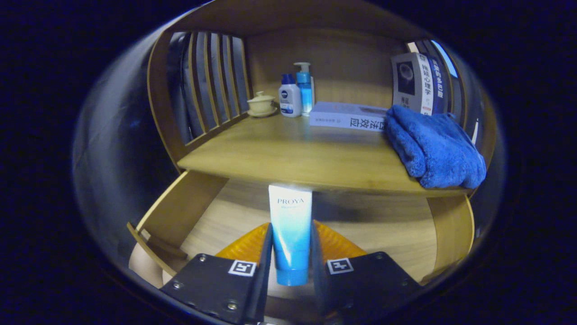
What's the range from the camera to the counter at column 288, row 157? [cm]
Maybe 19.5 cm.
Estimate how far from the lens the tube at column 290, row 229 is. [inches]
5.1 in.
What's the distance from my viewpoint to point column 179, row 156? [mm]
Close to 218 mm.
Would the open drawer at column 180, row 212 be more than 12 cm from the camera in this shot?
yep
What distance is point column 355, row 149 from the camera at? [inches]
Point column 355, row 149 sits about 7.9 in away.
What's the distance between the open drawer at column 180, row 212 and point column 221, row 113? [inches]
Roughly 11.2 in in a straight line.
